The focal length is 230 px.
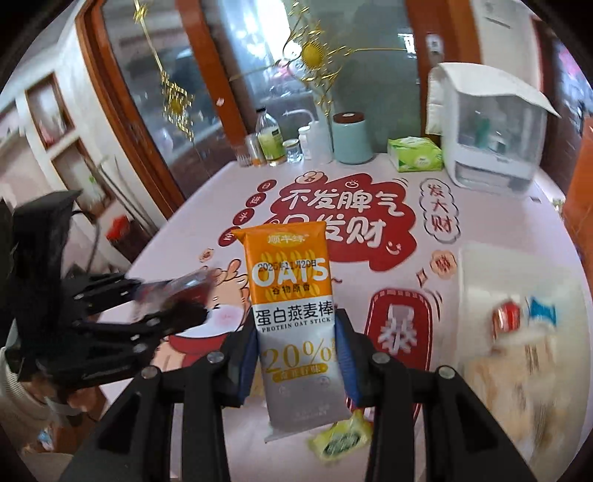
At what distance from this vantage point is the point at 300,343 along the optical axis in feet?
0.334

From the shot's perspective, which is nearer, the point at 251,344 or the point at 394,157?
the point at 251,344

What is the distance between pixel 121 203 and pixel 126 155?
39.9cm

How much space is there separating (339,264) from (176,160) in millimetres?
1446

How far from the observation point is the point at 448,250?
31.8cm

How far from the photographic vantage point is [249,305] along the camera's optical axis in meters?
0.347

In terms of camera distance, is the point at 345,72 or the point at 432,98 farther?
the point at 345,72

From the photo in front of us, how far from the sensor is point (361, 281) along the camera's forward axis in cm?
32.6

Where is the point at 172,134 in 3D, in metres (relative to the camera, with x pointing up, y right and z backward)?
(0.817, -0.848, -1.206)

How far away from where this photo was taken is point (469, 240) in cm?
31.6

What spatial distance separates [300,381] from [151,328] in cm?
9.4

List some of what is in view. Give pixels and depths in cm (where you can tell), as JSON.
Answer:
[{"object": "mint canister", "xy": [350, 139], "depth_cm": 50.8}, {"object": "white box", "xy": [519, 333]}, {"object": "green tissue pack", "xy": [414, 154], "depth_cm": 44.8}, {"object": "white appliance", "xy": [493, 136]}, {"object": "small yellow wrapped candy", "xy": [342, 439], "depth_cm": 17.7}, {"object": "table", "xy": [481, 222], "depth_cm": 33.1}]

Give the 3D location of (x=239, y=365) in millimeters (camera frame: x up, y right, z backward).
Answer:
(-40, -21, -74)

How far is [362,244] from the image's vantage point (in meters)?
0.374

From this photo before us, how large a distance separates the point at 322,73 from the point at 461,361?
27.77 inches

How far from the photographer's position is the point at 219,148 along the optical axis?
4.765ft

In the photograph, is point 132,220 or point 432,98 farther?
point 132,220

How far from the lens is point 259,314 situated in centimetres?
10.3
